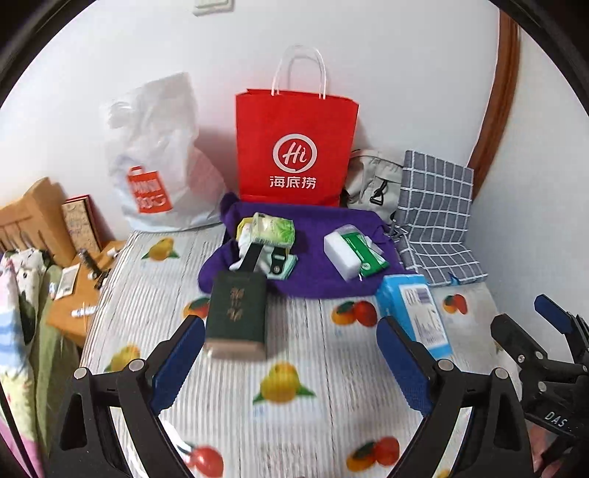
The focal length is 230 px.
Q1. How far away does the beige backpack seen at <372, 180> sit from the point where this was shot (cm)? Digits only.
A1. 48.5

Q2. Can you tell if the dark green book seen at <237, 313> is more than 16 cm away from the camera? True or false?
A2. True.

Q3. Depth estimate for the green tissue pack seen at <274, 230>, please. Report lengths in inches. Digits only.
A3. 15.4

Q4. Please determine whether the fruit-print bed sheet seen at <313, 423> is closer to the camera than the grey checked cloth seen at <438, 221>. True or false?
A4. True.

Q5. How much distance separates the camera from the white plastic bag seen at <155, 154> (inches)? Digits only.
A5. 11.7

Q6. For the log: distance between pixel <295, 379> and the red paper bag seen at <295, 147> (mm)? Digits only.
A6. 399

